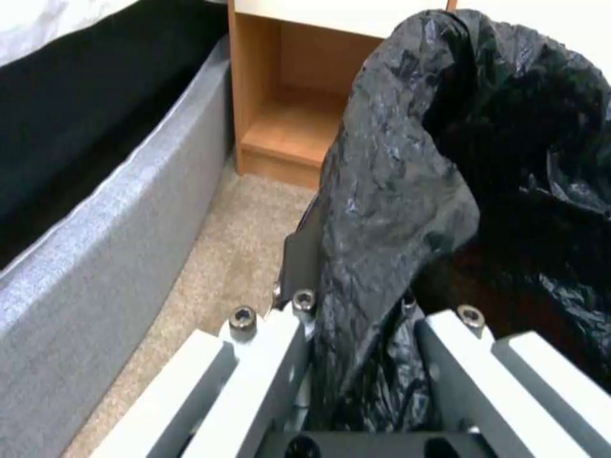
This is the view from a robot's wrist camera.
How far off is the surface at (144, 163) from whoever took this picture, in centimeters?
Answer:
around 44.0 centimeters
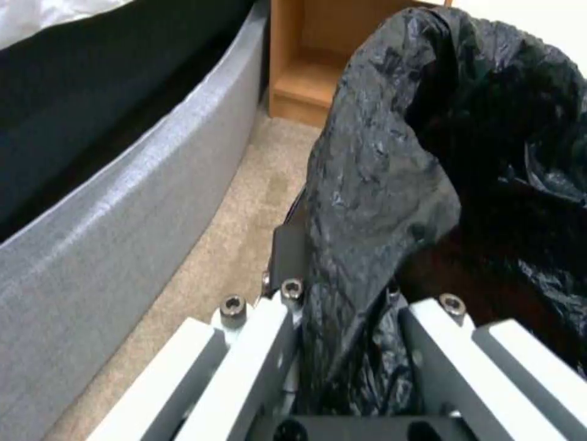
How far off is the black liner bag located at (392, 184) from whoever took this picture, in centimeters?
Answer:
around 11.0 centimeters
